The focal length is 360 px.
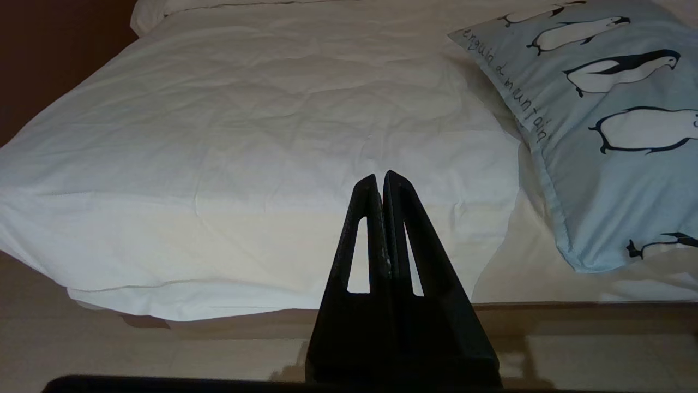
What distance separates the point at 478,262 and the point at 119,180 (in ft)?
1.88

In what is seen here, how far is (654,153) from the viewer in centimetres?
36.9

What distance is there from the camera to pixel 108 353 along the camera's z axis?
2.927 feet

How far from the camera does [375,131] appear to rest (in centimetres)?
58.4

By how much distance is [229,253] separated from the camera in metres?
0.58

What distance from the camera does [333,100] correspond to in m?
0.67

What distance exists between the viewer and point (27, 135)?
1.993ft

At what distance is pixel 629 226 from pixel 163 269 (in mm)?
669

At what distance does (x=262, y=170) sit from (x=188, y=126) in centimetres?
18.3

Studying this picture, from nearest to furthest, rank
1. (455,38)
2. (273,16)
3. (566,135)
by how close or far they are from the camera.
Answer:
(566,135) < (455,38) < (273,16)

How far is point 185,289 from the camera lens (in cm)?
63.3

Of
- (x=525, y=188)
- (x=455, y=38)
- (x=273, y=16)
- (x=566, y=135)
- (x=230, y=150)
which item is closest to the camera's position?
(x=566, y=135)

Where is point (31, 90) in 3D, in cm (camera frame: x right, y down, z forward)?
(-115.6, -41.0, 128.4)

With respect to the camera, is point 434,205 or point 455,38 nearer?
point 434,205

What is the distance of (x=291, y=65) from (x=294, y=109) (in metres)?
0.21

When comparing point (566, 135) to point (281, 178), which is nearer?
point (566, 135)

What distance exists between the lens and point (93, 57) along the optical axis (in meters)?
1.34

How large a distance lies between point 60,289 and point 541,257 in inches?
49.64

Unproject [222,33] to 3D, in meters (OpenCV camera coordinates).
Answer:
(-0.335, -0.451, 0.937)

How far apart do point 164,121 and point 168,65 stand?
252 millimetres

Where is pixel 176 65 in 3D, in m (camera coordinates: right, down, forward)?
(-0.387, -0.309, 0.793)

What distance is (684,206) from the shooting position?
1.179 feet

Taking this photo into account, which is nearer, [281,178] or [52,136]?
[281,178]
